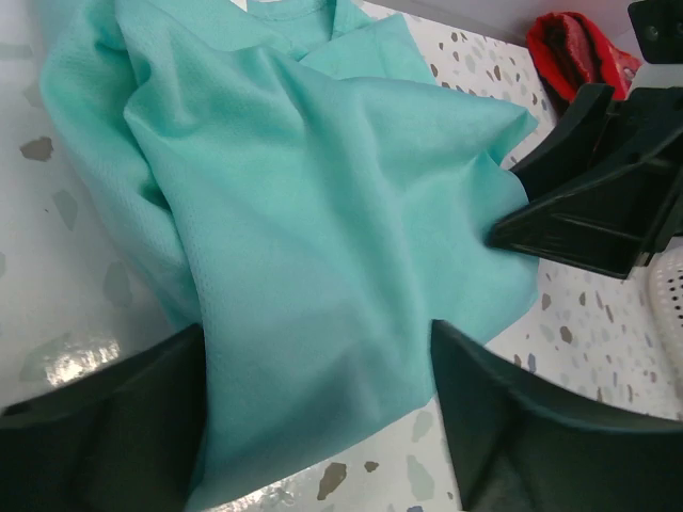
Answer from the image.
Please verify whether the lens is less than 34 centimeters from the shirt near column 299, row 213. yes
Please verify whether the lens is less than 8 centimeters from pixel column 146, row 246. no
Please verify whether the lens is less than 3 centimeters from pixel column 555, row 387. no
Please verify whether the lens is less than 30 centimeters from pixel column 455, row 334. yes
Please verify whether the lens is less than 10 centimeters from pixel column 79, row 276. no
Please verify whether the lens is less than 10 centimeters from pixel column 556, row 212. no
